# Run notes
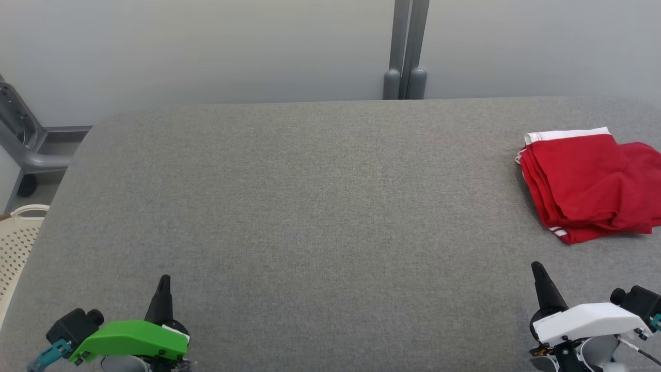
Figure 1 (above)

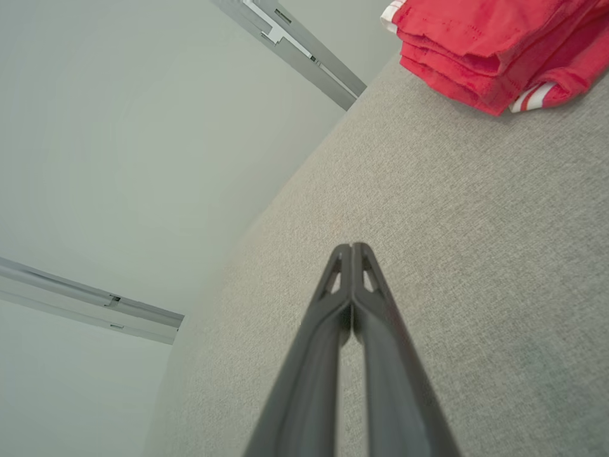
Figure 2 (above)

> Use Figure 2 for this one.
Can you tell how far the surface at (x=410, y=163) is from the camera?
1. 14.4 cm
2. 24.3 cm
2
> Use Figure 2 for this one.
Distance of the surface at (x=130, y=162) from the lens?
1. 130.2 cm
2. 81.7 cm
2
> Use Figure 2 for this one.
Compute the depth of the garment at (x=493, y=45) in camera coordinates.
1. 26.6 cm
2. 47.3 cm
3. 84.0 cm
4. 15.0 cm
4
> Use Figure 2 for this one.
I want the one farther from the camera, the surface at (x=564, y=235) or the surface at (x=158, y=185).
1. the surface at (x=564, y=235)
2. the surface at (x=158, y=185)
2
